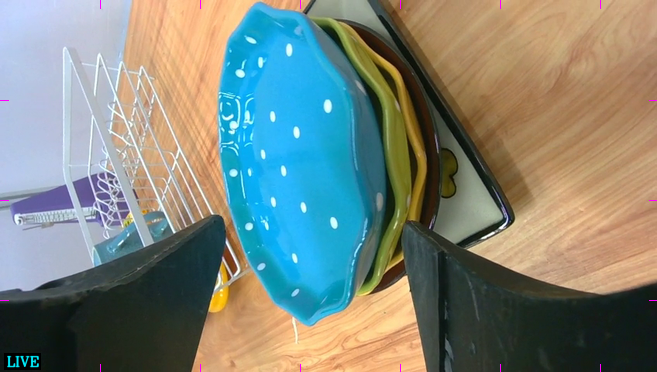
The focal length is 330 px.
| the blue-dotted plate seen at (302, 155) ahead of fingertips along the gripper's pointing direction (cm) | 6.1 |
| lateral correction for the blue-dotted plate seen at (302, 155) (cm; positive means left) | 0.8 |
